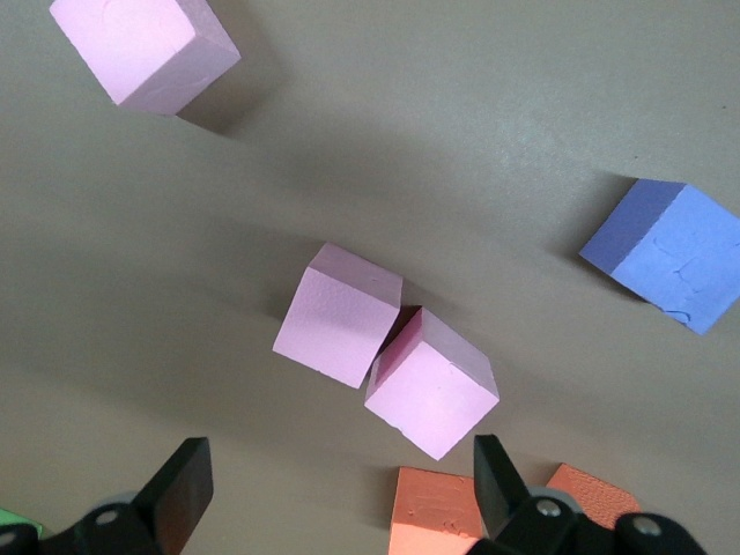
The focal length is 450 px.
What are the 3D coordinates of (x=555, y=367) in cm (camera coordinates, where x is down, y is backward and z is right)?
(6.3, -32.0, 13.1)

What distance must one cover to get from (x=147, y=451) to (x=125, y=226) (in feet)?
0.657

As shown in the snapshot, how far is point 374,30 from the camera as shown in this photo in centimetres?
27.5

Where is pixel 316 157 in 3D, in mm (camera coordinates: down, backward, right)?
(-82, -301, -38)

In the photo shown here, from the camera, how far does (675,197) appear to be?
0.740 ft

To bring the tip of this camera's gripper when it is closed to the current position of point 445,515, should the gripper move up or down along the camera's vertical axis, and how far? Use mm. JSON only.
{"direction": "down", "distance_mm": 109}

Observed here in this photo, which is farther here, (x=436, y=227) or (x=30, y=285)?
(x=30, y=285)

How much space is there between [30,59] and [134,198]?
113mm

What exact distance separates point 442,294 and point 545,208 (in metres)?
0.089

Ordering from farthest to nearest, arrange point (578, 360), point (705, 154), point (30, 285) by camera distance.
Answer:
point (30, 285)
point (578, 360)
point (705, 154)

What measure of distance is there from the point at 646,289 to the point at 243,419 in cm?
30.5

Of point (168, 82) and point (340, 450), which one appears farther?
point (340, 450)

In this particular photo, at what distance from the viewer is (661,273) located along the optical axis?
0.236 metres

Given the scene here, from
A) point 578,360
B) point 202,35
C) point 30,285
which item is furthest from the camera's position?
point 30,285

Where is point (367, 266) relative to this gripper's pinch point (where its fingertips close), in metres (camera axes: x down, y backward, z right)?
(-0.068, -0.141, 0.007)

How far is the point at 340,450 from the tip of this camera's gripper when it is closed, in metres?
0.215

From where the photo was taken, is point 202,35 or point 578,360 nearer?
point 202,35

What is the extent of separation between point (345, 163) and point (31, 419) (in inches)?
14.38

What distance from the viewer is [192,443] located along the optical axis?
14.1 centimetres

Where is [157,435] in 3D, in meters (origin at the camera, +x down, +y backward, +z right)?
(0.135, -0.384, -0.185)

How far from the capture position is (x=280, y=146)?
0.302 m

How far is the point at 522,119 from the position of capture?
0.912 feet

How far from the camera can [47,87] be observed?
31.1 cm

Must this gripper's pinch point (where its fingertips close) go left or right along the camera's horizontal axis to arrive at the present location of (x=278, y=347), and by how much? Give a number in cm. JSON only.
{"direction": "left", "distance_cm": 4.6}

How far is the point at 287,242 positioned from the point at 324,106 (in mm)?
95

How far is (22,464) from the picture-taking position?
0.414m

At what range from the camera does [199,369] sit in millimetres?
360
